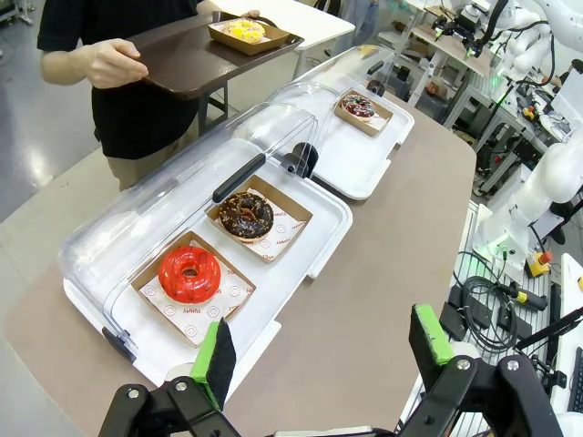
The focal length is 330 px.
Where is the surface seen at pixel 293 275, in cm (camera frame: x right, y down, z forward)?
(1.6, 8.8, 58.0)

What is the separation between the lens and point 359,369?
525 millimetres

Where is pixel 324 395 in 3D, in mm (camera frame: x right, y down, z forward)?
(63, 270, 475)

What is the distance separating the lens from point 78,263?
448 millimetres

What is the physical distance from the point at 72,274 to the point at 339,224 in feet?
1.674

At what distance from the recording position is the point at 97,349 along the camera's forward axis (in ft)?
1.292

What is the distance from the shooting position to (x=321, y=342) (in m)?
0.531

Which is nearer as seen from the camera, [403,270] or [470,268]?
[403,270]

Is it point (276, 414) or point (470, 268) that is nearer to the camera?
point (276, 414)

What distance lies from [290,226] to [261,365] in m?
0.271

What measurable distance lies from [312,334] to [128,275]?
0.313m

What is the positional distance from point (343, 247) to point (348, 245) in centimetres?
1.4

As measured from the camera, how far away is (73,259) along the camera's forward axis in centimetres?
44.6

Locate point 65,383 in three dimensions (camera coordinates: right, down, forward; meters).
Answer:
(-0.300, 0.216, 0.344)

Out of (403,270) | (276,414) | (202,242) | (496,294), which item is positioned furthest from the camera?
(496,294)

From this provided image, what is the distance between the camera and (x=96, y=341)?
1.311 feet

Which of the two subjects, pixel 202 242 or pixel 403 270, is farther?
pixel 403 270

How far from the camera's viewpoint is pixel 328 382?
49.1 cm

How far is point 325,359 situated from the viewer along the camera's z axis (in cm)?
51.5

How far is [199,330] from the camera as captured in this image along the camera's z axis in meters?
0.451

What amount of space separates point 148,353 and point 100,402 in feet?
0.336

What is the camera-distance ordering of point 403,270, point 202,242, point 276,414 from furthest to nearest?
point 403,270, point 202,242, point 276,414

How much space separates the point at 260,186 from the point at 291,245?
0.137 m
